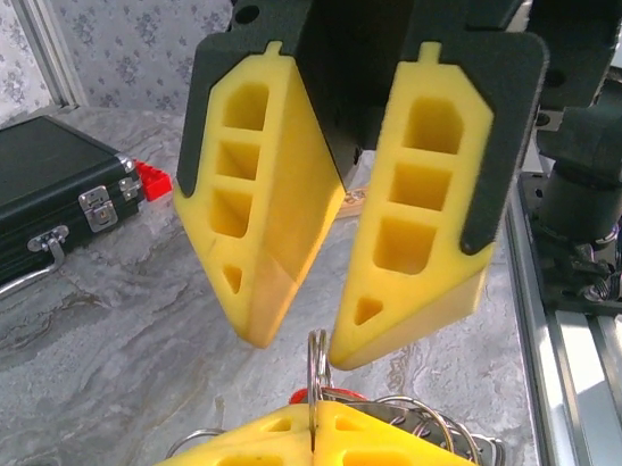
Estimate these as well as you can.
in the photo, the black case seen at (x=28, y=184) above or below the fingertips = above
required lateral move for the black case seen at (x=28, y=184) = left
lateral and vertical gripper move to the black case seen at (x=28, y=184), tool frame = left 25.1cm and down 3.7cm
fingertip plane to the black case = 31.6cm
